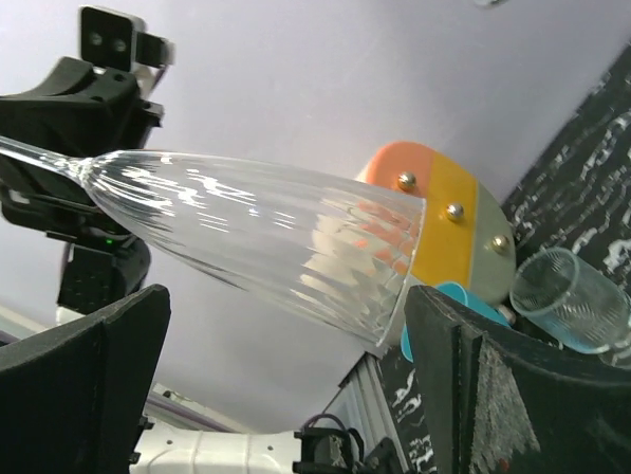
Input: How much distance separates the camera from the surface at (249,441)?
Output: approx. 48.3 cm
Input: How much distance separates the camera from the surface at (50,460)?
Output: approx. 7.5 cm
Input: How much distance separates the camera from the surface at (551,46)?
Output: approx. 65.7 cm
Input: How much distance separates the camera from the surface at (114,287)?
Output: approx. 36.5 cm
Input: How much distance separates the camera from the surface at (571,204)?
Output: approx. 54.7 cm
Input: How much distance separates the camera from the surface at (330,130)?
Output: approx. 67.7 cm
